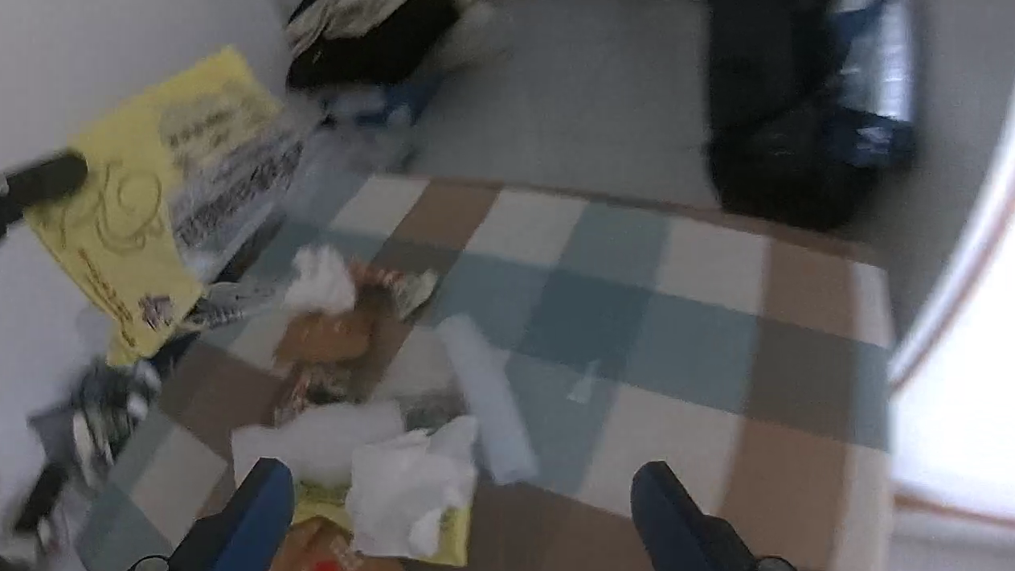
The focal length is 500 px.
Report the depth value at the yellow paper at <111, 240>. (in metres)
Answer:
0.158 m.
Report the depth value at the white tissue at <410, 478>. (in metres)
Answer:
0.196 m.
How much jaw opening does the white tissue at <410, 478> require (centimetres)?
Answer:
5.1 cm.
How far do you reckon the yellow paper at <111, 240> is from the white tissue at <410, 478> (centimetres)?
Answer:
15.7 cm.
